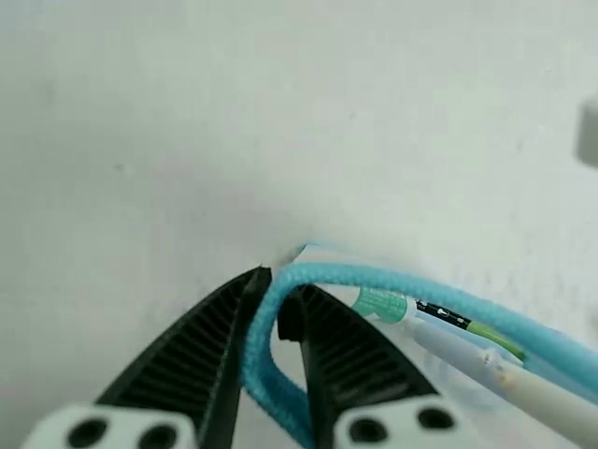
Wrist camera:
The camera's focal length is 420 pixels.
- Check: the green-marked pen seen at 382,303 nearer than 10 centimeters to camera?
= no
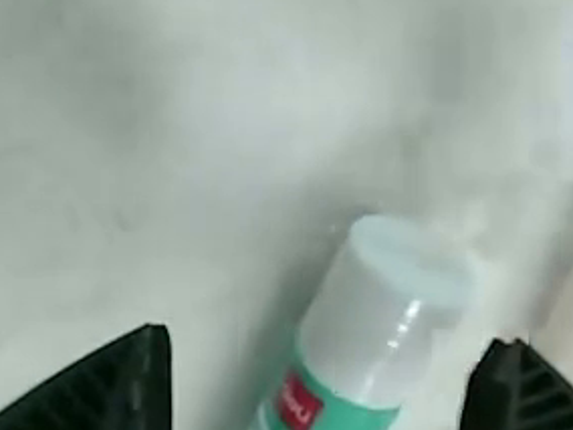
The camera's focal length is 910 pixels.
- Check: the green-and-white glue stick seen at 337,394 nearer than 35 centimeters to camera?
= yes
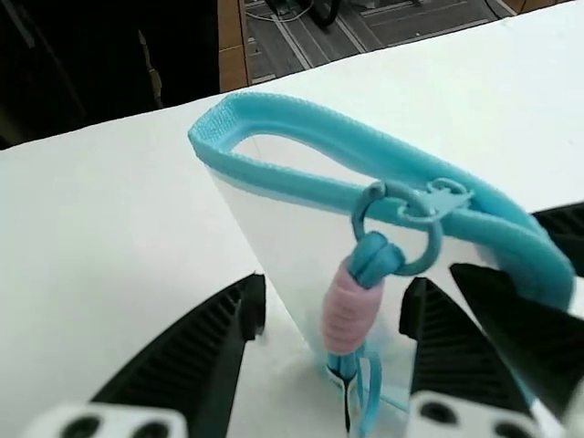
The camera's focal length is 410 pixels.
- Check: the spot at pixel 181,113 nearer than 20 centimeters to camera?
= no
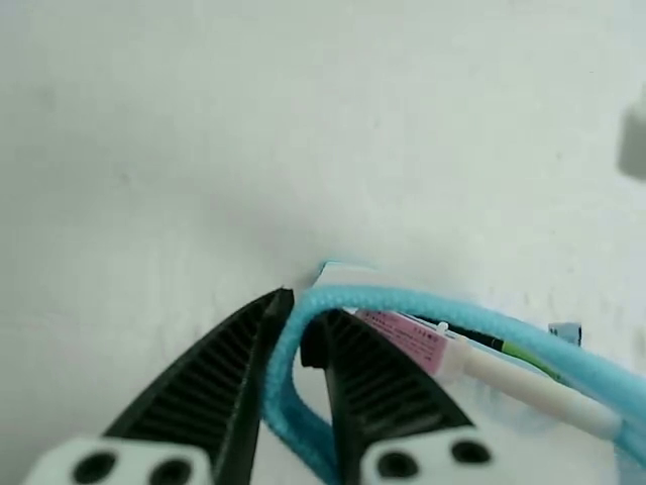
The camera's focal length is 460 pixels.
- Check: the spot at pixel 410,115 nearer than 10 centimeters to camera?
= no
